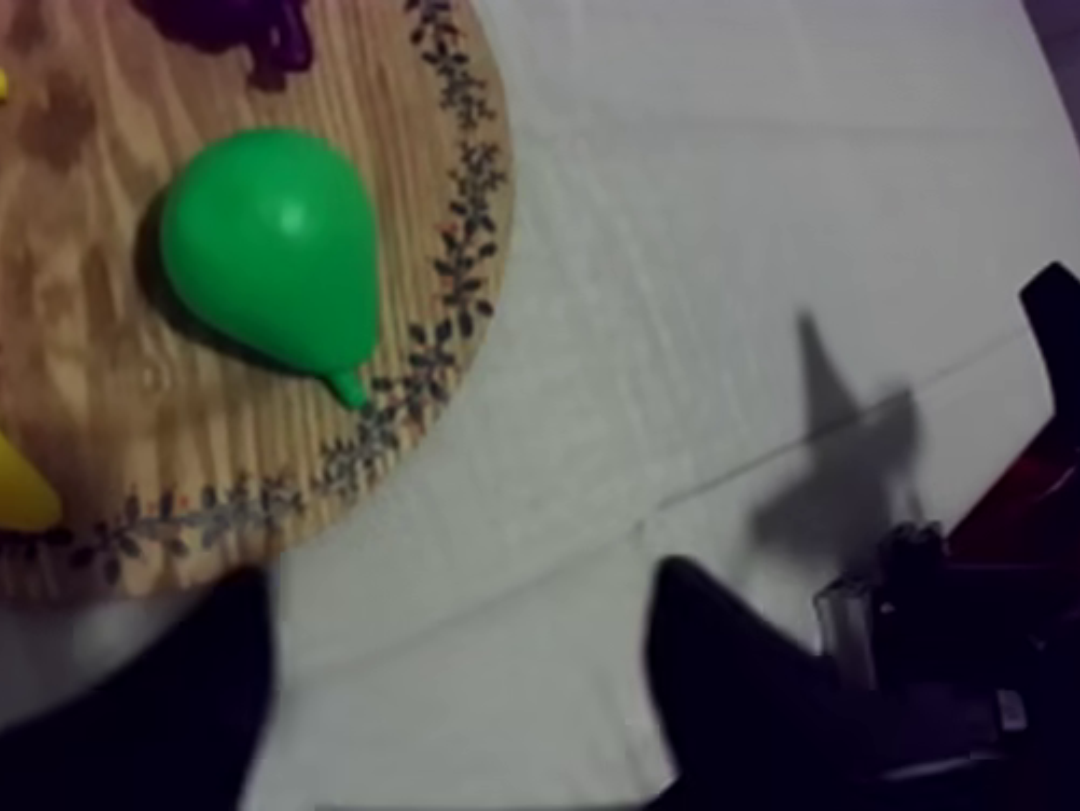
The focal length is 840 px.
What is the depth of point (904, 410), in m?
0.48
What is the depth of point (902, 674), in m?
0.39
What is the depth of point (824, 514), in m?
0.43
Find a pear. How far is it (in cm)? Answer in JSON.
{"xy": [272, 244], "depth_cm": 24.0}
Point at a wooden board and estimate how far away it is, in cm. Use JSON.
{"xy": [85, 376], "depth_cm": 26.3}
